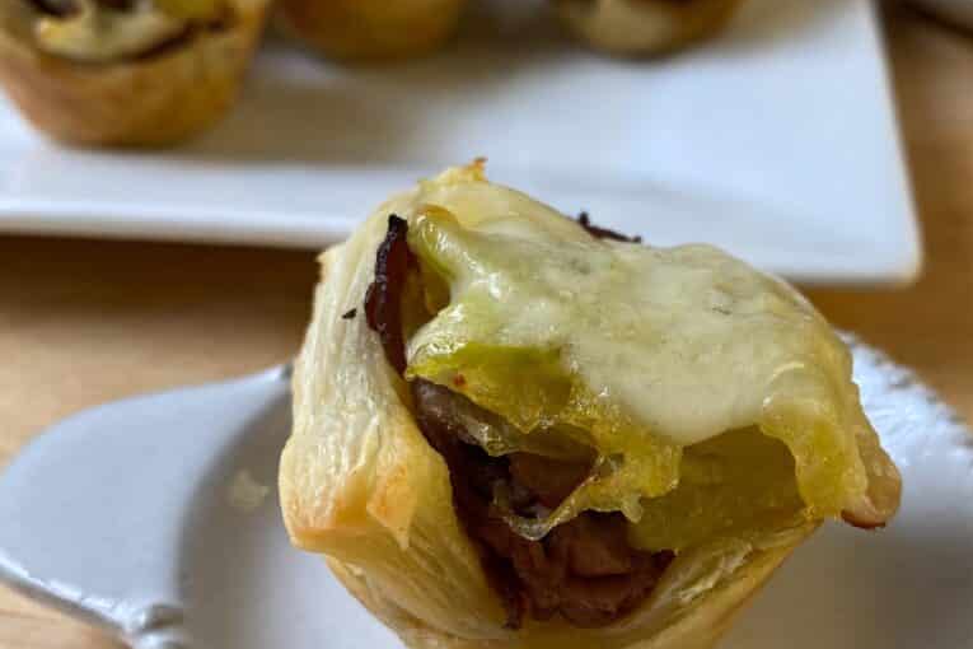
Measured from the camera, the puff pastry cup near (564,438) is 22.8 centimeters away.
